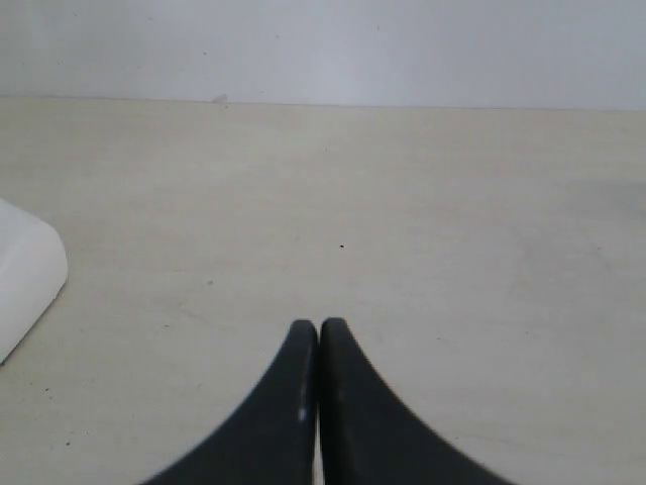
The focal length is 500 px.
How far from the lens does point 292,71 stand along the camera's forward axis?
685mm

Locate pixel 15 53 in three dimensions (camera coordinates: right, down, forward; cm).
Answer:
(-44.5, -24.5, 72.9)

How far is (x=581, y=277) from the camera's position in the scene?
40.3 centimetres

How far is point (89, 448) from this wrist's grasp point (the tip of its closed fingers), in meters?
0.239

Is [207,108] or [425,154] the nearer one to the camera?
[425,154]

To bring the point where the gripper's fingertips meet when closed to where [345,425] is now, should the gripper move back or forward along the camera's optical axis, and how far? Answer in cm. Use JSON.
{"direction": "back", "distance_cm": 4.6}

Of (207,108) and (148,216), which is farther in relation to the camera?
(207,108)

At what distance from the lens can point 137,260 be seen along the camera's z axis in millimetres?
432

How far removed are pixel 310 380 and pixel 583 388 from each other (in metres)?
0.295

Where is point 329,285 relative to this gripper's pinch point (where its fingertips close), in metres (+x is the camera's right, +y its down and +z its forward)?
(0.007, 0.020, 0.280)

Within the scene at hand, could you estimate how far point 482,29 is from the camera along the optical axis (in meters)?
0.616

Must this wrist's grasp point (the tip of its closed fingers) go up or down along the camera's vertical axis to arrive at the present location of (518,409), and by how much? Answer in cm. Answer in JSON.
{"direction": "down", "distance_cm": 8.3}

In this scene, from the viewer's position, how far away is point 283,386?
0.279 ft

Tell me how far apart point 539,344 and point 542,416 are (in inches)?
2.29

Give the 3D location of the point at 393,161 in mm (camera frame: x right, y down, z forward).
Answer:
(82, -69, 572)

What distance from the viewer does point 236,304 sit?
0.384m

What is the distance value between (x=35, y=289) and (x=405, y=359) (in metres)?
0.267

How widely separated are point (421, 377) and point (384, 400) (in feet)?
0.857

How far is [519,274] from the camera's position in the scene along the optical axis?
1.337ft

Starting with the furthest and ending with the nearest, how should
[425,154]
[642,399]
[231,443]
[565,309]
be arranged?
[425,154]
[565,309]
[642,399]
[231,443]

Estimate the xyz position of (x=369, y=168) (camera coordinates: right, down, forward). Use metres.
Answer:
(0.054, -0.060, 0.560)

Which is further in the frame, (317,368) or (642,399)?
(642,399)

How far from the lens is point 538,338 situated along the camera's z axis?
13.85 inches

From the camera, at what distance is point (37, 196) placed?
521mm

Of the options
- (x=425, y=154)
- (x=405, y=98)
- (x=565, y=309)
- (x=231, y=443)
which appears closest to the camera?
(x=231, y=443)

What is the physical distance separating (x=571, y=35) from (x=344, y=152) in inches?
12.16

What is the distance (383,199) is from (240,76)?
0.319 metres
